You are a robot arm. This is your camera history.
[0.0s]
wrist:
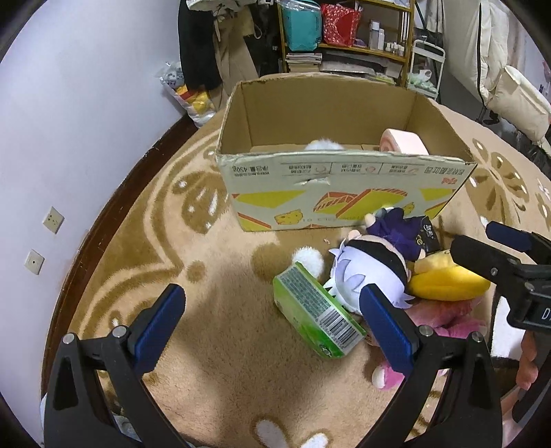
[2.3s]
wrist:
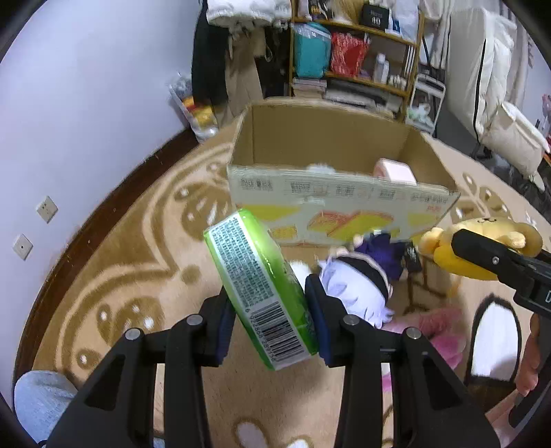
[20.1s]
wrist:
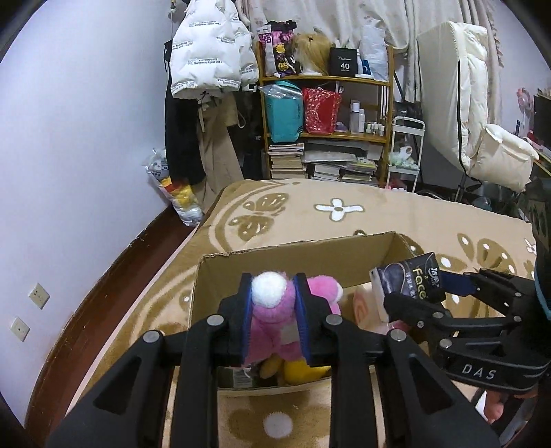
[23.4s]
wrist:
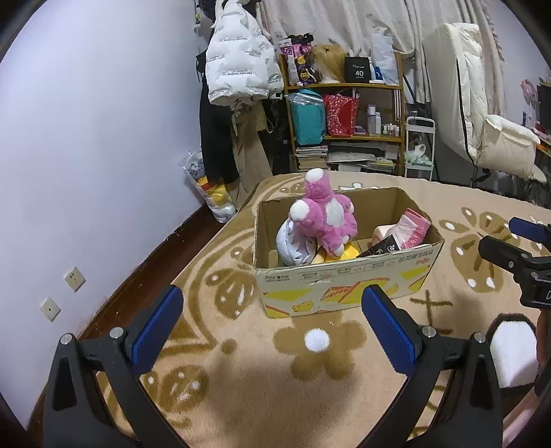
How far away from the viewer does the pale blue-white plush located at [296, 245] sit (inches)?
9.3 inches
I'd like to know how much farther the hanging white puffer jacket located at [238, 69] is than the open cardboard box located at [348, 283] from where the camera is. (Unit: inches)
20.6 inches
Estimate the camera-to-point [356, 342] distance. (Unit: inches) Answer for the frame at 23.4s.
9.0 inches
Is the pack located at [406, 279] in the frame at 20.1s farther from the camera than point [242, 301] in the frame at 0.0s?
No
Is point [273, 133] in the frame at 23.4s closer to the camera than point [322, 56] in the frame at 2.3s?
No
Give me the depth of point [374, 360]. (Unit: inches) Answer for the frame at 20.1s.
2.5 inches
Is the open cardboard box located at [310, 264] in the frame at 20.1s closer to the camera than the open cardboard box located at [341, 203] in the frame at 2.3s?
No
